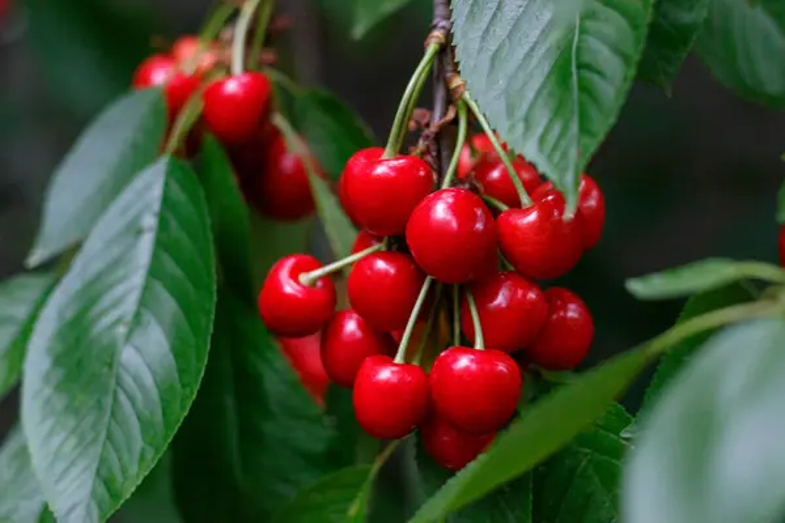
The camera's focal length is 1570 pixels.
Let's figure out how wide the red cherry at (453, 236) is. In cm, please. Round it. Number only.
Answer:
2
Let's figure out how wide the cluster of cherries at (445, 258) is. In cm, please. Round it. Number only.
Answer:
7
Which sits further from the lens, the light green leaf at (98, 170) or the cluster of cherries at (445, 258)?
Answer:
light green leaf
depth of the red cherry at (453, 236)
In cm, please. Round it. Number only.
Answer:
33
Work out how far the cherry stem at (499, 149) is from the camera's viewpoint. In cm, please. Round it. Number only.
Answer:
35
